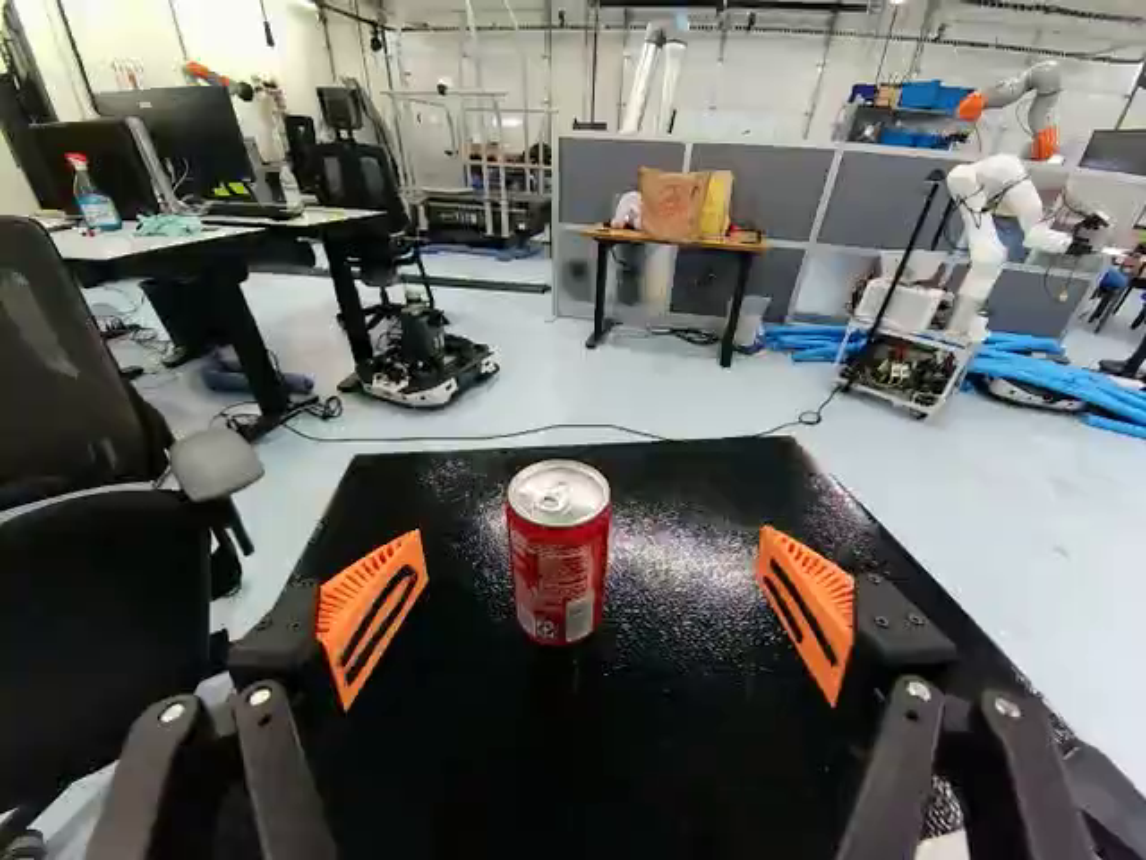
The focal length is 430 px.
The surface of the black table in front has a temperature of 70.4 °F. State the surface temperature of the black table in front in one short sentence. The black table's surface temperature is 70.4 °F.
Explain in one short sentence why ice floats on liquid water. Ice floats because it is less dense than liquid water.
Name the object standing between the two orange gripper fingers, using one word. Can
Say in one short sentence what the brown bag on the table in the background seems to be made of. The brown bag seems to be made of paper.
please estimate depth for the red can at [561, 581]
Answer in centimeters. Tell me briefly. 22.8 centimeters from the camera.
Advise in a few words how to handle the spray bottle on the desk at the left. Keep upright; avoid squeezing the trigger.
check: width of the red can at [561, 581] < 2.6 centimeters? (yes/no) no
